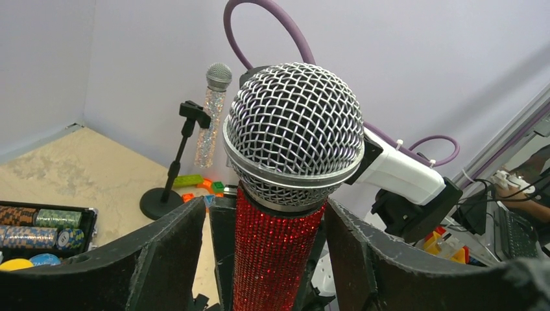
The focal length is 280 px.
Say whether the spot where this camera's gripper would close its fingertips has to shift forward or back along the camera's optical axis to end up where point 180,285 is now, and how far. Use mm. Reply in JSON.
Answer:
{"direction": "back", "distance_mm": 39}

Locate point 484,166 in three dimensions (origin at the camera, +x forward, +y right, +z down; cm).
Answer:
(67.0, 50.0, 2.2)

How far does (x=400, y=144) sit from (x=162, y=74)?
2.117 feet

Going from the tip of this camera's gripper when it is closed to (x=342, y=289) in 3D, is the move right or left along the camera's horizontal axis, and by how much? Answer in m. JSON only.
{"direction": "right", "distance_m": 0.032}

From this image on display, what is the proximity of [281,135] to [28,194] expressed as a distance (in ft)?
2.445

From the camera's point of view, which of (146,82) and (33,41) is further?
(146,82)

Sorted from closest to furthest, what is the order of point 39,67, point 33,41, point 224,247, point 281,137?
1. point 281,137
2. point 224,247
3. point 33,41
4. point 39,67

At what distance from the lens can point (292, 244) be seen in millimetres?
131

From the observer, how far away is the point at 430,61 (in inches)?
24.00

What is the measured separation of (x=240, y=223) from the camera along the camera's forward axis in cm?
13.7

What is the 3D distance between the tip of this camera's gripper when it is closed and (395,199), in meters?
0.385

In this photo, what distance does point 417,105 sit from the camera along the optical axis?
660 millimetres

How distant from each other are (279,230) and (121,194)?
70.8 cm

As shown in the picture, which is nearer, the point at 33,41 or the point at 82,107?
the point at 33,41

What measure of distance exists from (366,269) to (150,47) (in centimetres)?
80.9

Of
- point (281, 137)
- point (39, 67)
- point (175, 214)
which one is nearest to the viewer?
point (281, 137)

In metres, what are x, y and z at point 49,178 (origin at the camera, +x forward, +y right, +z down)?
(0.648, -0.541, 0.048)

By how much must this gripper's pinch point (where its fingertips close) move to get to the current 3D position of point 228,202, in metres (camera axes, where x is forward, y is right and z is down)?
(0.052, -0.028, 0.008)

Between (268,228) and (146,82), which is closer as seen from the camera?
(268,228)

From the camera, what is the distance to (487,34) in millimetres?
568

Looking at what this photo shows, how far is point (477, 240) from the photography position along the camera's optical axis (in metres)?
0.797

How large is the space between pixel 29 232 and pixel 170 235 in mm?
584

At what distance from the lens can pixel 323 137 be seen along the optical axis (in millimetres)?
94

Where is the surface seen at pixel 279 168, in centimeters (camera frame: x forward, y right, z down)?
(9.7, 0.0, 0.4)

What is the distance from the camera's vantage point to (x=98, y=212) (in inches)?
24.96

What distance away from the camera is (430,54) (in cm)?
60.2

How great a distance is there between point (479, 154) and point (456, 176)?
75mm
